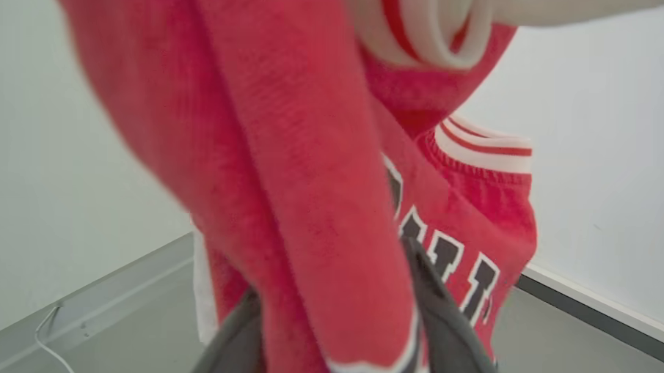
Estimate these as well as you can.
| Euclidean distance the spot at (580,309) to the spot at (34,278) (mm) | 938 |
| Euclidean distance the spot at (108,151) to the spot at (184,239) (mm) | 226 |
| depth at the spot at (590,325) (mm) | 579 |
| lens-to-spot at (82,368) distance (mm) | 579 |
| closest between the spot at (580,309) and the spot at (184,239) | spot at (580,309) |
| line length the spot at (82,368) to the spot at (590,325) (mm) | 882 |
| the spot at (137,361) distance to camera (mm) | 579 |
